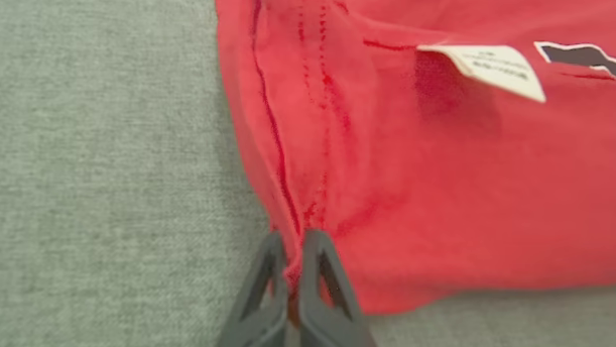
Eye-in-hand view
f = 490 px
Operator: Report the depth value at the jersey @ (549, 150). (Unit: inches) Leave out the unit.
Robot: 6.3
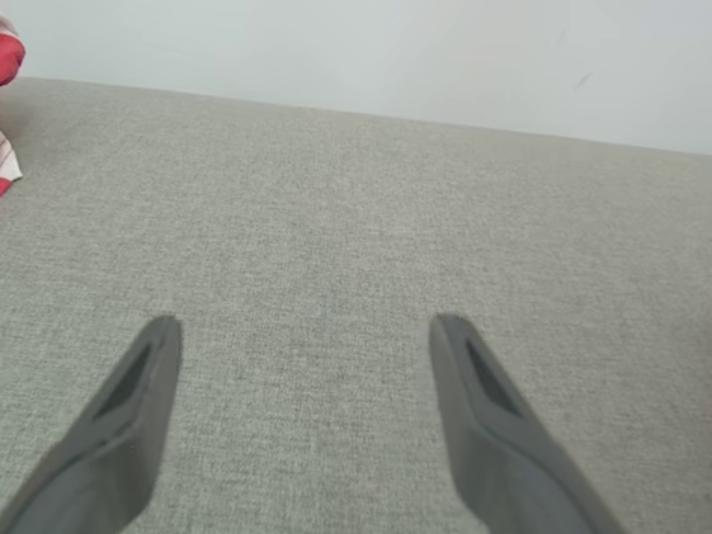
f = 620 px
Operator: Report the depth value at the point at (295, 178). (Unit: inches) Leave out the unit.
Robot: 12.4
